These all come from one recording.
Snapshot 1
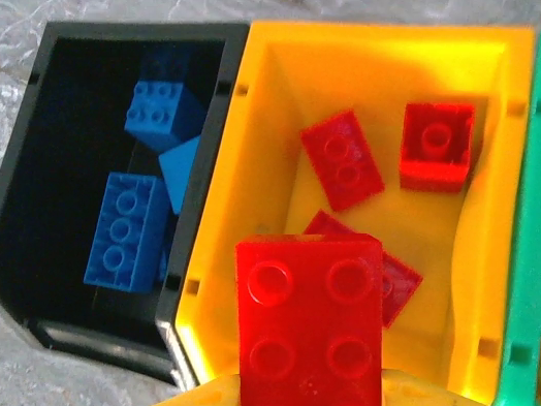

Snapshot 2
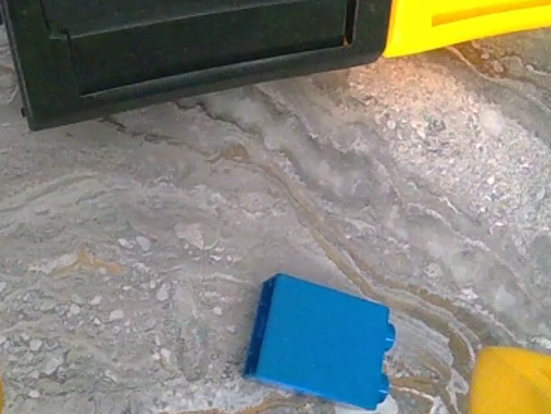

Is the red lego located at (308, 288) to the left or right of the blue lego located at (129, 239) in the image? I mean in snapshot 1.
Right.

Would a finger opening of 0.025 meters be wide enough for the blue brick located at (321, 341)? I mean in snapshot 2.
No.

